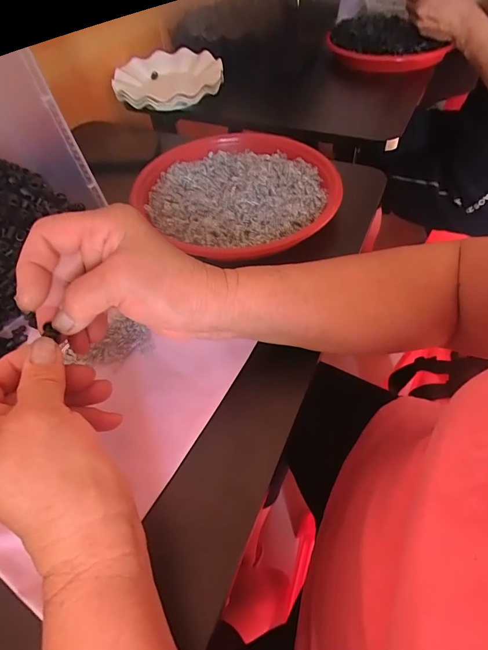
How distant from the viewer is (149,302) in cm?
22.3

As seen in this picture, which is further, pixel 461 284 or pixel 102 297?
pixel 461 284

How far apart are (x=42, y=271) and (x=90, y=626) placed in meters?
0.181

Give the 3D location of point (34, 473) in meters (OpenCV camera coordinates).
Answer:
(-0.096, 0.068, 0.172)

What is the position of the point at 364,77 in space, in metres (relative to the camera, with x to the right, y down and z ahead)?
(0.207, -0.427, 0.646)

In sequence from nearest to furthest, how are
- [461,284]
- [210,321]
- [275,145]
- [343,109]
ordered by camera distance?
[210,321], [461,284], [275,145], [343,109]

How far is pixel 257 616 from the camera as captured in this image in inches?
25.34

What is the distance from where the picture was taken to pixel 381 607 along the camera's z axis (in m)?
0.205

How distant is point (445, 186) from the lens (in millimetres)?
778

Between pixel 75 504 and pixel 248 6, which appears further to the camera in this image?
pixel 248 6

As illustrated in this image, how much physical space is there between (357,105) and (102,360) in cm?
71.5

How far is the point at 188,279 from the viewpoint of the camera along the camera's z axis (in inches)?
9.09

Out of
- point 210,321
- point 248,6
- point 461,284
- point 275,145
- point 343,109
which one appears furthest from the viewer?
point 343,109

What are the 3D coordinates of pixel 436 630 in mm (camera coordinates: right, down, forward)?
(82, 130, 160)

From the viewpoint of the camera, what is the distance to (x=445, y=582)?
171 millimetres

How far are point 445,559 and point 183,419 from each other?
0.605 feet

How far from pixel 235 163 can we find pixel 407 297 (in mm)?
307

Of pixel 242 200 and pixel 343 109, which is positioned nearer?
pixel 242 200

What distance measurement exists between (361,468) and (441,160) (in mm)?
672

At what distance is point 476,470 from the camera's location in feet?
0.608

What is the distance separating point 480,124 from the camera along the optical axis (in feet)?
2.162

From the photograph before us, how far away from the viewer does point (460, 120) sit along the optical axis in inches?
27.68

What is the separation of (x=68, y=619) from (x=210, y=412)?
0.152m
